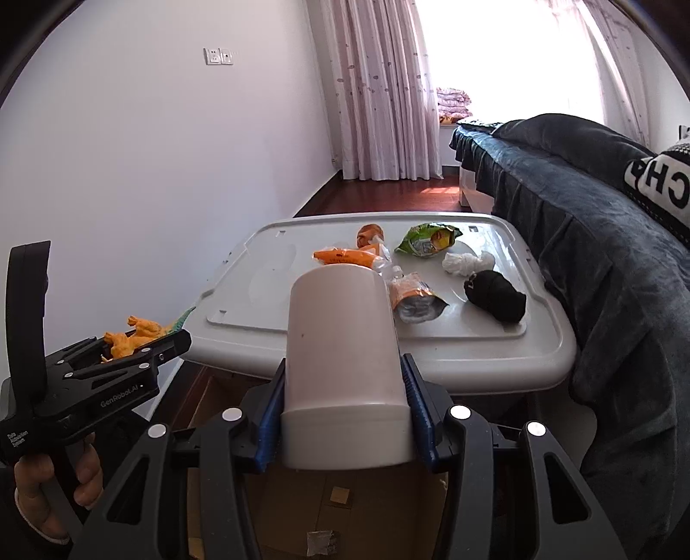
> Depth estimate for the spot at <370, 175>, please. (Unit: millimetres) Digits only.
2053
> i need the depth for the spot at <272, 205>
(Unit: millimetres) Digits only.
1212
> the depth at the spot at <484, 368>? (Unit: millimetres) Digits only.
269
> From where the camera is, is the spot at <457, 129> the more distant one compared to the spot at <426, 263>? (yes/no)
Yes.
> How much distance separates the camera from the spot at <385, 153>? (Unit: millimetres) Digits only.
1873
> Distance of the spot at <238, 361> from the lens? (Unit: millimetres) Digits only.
337
